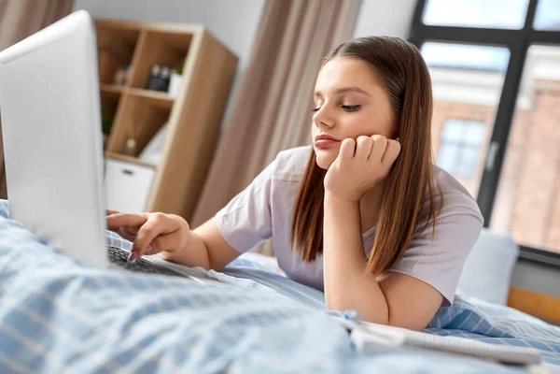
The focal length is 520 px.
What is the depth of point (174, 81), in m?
2.895
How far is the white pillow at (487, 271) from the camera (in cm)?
225.6
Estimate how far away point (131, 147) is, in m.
3.010
